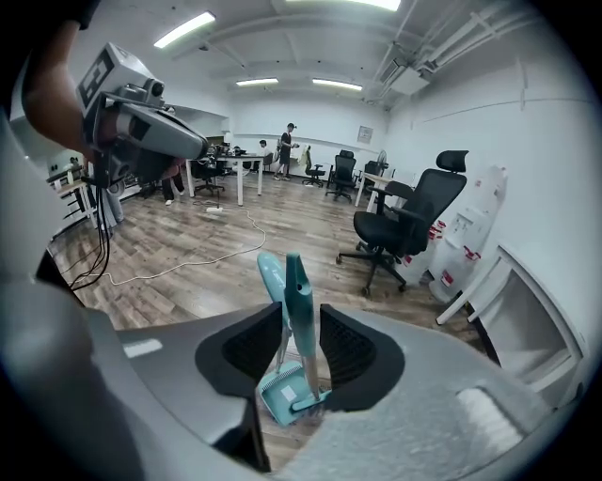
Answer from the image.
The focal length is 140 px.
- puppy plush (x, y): No puppy plush in view
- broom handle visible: Y
